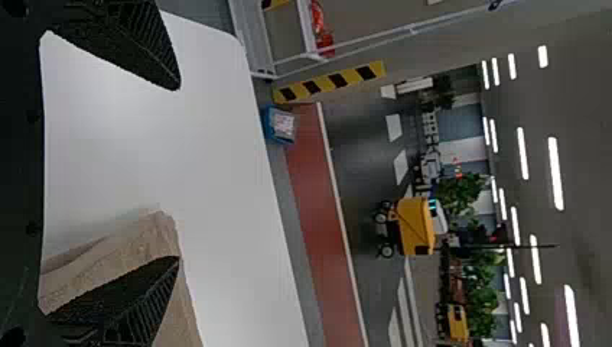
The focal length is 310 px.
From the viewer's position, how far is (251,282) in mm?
472

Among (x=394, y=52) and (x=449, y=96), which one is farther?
(x=449, y=96)

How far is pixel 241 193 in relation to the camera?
0.48 m

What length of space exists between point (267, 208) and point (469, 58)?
6.808 feet

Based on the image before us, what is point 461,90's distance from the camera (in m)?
12.91

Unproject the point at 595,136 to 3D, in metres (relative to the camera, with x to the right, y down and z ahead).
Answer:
(3.530, -0.434, 3.779)

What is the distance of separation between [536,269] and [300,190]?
25.440 feet

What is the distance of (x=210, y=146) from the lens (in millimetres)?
431

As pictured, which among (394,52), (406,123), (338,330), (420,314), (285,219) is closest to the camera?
(394,52)

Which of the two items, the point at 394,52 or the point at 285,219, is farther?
the point at 285,219

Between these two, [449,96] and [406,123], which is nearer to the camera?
[406,123]

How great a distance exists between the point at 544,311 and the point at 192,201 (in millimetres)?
9559

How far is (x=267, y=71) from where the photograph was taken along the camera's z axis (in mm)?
2107

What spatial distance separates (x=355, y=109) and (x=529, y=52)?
3.97 meters

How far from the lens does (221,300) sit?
0.41 m

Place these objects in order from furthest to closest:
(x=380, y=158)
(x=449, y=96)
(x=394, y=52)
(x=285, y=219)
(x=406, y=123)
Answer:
1. (x=449, y=96)
2. (x=406, y=123)
3. (x=380, y=158)
4. (x=285, y=219)
5. (x=394, y=52)

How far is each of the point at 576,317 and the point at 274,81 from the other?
21.624ft

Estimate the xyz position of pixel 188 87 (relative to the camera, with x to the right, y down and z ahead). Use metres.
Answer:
(-0.154, -0.111, 0.409)

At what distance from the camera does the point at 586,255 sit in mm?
4575

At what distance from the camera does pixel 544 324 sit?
7459mm

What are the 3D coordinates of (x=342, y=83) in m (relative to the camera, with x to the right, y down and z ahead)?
(0.243, -0.590, 2.074)

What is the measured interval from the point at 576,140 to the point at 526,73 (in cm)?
254.0

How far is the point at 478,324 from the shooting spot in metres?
8.74
